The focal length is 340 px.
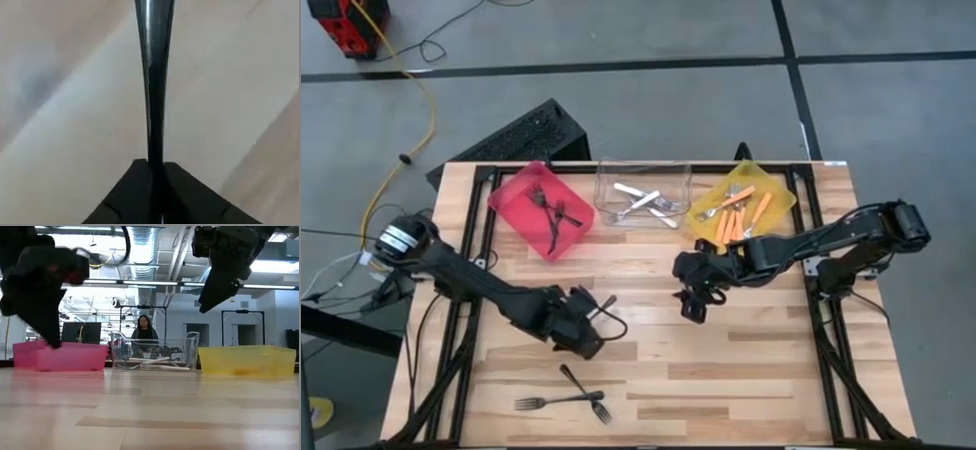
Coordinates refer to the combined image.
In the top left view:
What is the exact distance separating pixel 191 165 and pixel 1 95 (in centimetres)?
9.3

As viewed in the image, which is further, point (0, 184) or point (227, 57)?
point (227, 57)

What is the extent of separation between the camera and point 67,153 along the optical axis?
152mm

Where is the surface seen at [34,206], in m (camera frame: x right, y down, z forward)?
(-0.052, 0.043, 0.148)

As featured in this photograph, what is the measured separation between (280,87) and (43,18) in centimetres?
11.9

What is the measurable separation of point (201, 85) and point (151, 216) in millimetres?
103

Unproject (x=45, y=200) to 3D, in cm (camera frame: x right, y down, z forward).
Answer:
(-4.7, 4.0, 14.9)

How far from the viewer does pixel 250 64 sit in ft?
0.56

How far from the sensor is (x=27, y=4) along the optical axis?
6.10 inches

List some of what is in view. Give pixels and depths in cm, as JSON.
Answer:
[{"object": "dark fork", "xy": [147, 51], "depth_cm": 8.9}]

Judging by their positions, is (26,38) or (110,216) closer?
(110,216)

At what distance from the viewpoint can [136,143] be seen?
0.16 m

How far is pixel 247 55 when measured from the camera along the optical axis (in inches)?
6.73

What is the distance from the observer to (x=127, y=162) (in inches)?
6.17

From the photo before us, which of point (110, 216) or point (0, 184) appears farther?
point (0, 184)

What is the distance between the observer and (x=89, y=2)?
0.525 ft

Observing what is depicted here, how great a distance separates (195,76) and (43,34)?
0.244 ft

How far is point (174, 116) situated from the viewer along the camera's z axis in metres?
0.16
